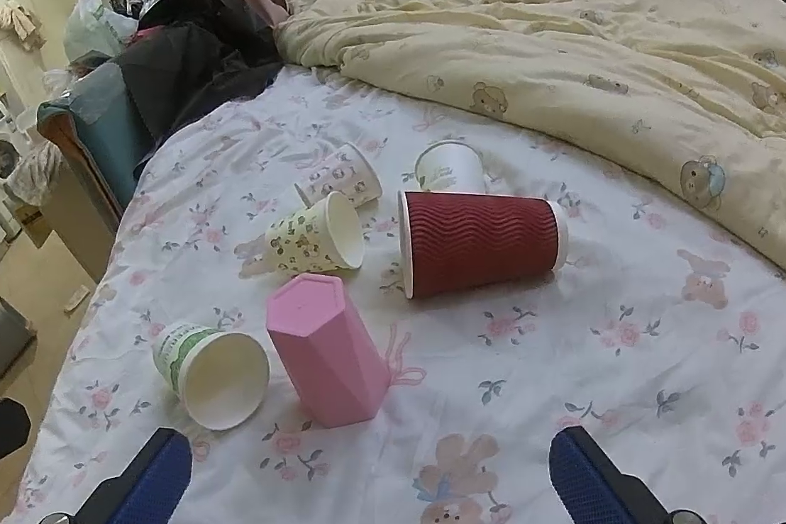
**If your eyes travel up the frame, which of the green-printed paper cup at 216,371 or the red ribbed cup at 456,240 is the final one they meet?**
the red ribbed cup

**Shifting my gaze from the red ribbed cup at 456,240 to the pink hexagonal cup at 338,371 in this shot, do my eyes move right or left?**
left

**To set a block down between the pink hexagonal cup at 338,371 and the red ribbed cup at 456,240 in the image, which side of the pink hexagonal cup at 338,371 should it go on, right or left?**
right

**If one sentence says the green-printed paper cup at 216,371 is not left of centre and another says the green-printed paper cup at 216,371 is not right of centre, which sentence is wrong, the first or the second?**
the first

